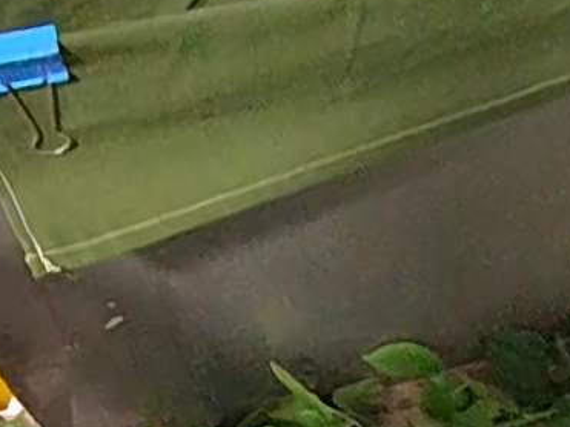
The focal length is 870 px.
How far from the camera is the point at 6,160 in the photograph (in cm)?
36.8

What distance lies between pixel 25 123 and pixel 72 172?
0.096 ft

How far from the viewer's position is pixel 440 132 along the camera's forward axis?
1.366ft

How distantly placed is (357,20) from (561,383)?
37.6 cm

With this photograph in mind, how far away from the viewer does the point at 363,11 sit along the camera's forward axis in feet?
1.179

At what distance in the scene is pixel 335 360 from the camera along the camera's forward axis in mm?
617

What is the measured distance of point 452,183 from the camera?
1.548ft

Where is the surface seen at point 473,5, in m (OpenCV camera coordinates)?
(0.081, -0.090, 0.366)

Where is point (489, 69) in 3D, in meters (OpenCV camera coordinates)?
(0.094, -0.067, 0.392)

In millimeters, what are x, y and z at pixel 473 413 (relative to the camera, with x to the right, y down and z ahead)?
(137, 145, 621)

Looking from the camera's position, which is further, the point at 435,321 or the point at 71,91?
the point at 435,321

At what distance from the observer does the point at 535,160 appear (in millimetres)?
481

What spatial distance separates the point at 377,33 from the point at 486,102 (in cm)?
7.3

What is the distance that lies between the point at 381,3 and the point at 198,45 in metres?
0.078

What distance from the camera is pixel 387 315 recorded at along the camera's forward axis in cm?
58.0

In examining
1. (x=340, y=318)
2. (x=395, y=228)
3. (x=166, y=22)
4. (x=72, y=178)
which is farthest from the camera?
(x=340, y=318)

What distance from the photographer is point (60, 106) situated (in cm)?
35.7

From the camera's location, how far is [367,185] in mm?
441

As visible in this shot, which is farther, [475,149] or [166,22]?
[475,149]

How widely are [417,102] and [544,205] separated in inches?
6.61

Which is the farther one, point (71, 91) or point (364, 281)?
point (364, 281)

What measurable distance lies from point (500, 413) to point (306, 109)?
1.103 feet

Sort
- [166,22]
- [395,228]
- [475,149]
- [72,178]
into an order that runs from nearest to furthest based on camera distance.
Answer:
[166,22]
[72,178]
[475,149]
[395,228]
